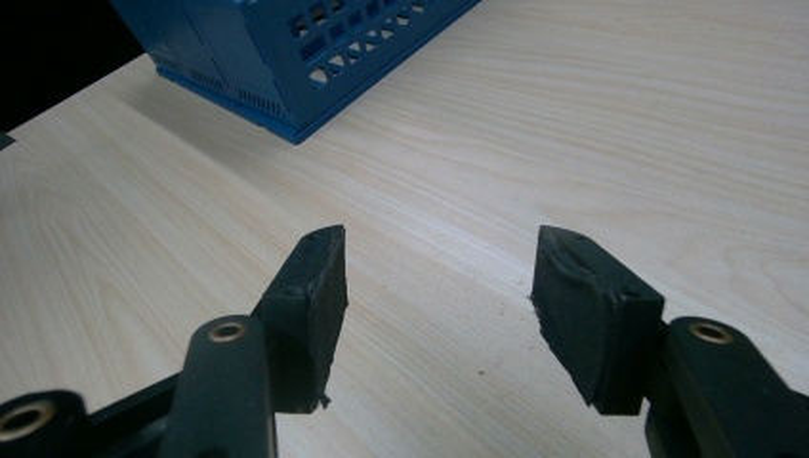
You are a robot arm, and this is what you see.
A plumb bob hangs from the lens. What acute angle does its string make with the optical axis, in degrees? 41
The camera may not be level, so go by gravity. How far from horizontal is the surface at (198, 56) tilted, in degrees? 90
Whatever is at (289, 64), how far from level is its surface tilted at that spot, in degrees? 89
